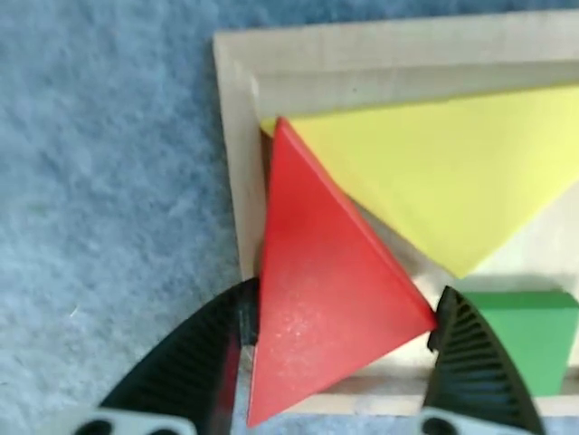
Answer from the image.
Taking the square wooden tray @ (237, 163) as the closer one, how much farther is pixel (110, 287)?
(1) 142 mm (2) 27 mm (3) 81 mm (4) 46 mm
(2)
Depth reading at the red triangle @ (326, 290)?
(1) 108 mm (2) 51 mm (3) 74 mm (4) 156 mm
(1)
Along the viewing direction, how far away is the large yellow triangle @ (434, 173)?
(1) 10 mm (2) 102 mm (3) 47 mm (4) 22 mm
(2)
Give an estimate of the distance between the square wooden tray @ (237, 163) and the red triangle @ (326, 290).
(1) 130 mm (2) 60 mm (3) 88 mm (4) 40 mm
(4)
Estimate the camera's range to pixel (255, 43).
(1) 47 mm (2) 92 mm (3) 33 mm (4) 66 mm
(2)
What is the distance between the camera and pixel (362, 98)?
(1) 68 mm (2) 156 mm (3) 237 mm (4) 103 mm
(4)
